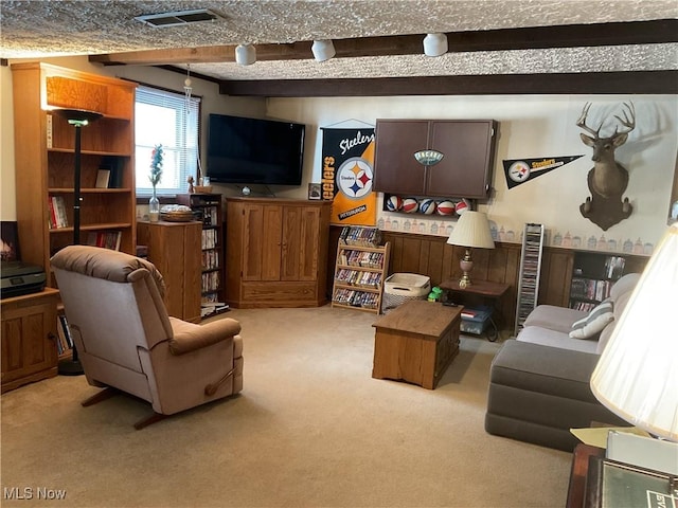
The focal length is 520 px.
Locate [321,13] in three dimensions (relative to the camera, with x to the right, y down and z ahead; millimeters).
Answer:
(-77, -1063, 2279)

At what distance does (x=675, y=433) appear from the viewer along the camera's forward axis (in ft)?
2.91

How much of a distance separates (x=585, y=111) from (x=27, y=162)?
4.87m

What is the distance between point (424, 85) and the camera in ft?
16.4

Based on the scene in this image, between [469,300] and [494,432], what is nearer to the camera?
[494,432]

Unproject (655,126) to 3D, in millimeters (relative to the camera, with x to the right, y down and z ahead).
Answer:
(2934, -1184, 4793)

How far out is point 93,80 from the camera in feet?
13.0

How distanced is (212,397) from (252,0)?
2.33 metres

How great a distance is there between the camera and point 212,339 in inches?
125

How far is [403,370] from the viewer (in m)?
3.88

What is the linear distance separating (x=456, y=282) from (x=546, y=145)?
1.65 metres

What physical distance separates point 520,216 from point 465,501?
355cm

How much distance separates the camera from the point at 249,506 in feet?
7.82

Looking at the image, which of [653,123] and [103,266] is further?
[653,123]

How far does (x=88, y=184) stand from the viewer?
4.37 meters

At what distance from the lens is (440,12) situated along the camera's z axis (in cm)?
225

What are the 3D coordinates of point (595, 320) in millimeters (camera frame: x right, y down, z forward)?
(1838, 474, 3697)

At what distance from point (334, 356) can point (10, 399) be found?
2341mm

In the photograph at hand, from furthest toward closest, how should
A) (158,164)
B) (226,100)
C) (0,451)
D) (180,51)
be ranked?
(226,100), (158,164), (180,51), (0,451)

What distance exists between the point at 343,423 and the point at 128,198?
8.87 ft

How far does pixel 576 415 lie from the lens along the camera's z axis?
9.67ft

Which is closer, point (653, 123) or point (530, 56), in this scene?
point (530, 56)

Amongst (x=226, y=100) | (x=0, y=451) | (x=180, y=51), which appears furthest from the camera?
(x=226, y=100)
